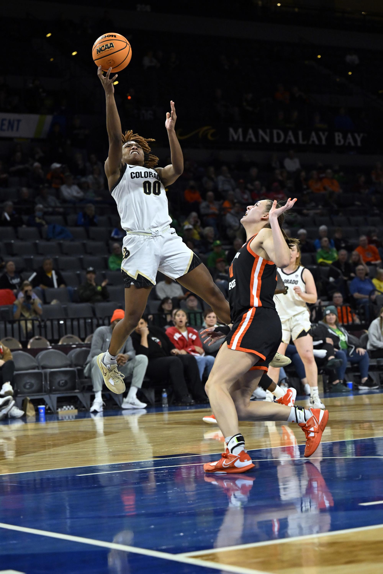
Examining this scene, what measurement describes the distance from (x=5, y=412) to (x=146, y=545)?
725 cm

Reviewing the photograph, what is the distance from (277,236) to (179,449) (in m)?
2.17

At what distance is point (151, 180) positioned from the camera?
5742 millimetres

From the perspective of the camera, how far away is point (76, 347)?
37.4 feet

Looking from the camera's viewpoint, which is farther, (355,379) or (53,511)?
(355,379)

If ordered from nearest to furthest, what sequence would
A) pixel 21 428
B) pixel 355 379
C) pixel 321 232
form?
pixel 21 428 → pixel 355 379 → pixel 321 232

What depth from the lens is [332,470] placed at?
433 centimetres

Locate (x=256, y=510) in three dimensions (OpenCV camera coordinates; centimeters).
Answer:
(29, 101, 329)

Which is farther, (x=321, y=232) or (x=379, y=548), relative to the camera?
(x=321, y=232)

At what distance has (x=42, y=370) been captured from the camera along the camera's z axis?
34.3ft

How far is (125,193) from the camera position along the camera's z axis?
5.68 metres

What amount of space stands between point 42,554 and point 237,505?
3.43 feet

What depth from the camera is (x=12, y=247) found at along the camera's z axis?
47.4ft

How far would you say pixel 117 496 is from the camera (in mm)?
3908

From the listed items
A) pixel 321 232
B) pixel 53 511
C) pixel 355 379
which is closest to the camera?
pixel 53 511

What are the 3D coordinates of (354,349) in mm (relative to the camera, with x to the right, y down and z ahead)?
(2761, 1057, 12336)

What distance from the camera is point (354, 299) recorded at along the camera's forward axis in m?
14.6

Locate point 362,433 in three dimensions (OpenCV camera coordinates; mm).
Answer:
(1432, 1231, 6098)

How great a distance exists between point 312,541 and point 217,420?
188 centimetres

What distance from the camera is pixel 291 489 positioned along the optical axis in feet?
12.4

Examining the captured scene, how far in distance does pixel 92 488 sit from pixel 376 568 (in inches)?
86.4

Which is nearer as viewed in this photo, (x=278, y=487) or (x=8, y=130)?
(x=278, y=487)

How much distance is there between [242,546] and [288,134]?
2005 centimetres
